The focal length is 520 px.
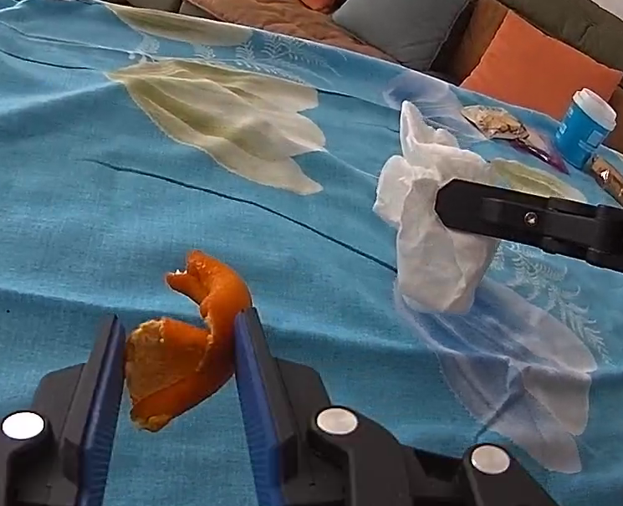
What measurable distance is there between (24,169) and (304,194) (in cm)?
15.0

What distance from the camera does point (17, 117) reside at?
22.6 centimetres

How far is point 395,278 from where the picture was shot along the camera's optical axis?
26.6 cm

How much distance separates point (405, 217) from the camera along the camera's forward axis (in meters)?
0.20

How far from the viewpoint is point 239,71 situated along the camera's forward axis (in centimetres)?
36.7

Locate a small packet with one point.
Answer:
(621,186)

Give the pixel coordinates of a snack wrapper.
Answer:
(500, 127)

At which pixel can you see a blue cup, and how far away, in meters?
(585, 130), 0.501 meters

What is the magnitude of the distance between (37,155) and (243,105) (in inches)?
5.28

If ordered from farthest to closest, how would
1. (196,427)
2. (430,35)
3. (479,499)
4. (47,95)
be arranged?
(430,35), (47,95), (196,427), (479,499)

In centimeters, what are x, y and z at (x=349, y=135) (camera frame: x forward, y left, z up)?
(36.0, -2.9, 8.2)

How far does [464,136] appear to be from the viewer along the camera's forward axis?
1.443ft

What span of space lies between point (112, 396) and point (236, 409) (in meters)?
0.09

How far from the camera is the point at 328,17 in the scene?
5.525ft

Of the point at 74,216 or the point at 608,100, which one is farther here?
the point at 608,100

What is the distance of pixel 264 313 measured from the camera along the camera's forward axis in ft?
0.70

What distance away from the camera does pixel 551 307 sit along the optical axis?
0.31 m

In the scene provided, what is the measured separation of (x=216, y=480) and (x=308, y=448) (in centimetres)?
8.8

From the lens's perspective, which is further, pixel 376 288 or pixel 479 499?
pixel 376 288

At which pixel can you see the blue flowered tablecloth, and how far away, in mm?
(23, 190), 204 mm

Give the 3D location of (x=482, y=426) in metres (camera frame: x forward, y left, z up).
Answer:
(0.218, -0.082, -0.079)
